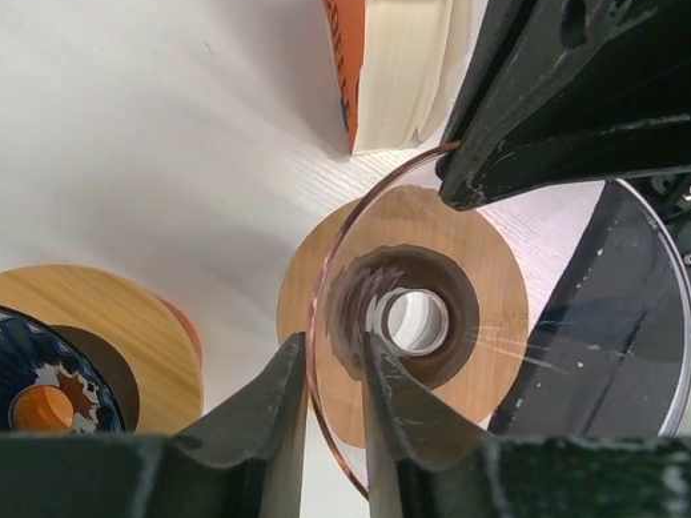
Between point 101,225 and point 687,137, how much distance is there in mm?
338

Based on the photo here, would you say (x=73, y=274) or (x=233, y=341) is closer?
(x=73, y=274)

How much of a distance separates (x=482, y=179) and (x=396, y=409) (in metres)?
0.070

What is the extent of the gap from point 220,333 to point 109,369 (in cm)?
14.8

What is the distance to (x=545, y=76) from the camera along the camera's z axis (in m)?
0.098

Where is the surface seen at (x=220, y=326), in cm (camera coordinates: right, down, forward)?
(-8.8, 4.8, 36.3)

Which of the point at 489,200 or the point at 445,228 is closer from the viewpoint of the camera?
the point at 489,200

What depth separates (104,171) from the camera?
1.166 feet

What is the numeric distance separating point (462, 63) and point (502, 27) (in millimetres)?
219

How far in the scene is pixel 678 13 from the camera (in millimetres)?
88

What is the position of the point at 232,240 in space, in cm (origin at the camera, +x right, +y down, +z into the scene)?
(-8.0, -1.3, 36.8)

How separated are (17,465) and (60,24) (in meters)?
0.404

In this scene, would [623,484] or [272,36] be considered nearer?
[623,484]

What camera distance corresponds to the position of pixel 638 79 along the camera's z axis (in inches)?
4.31

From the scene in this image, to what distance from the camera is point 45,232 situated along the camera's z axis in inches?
13.66

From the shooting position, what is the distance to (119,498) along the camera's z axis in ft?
0.130

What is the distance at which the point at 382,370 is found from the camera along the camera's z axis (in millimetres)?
116

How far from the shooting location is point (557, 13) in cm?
9.3

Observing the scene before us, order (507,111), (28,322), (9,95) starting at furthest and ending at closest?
1. (9,95)
2. (28,322)
3. (507,111)

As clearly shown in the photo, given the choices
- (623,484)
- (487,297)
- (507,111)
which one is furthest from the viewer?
(487,297)

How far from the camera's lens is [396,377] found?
107 mm

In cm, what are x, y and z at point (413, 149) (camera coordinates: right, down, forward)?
(5.1, -8.2, 39.5)

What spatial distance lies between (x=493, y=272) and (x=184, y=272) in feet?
0.711
